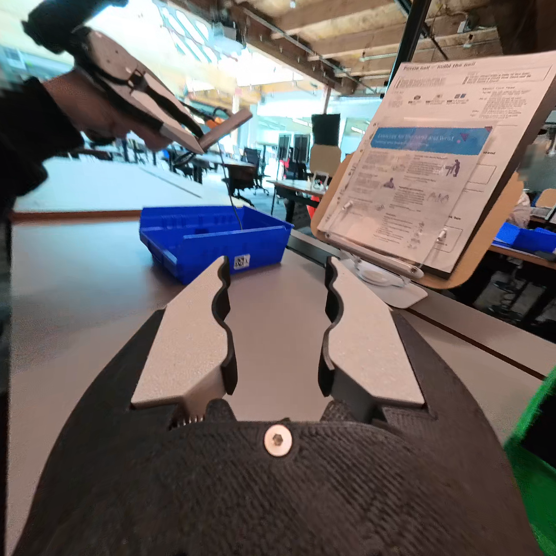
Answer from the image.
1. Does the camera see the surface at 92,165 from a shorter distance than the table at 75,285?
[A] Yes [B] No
B
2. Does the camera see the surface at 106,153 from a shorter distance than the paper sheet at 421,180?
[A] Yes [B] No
B
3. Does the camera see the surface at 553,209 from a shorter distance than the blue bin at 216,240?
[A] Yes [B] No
B
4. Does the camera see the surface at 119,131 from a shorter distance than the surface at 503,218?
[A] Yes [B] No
A
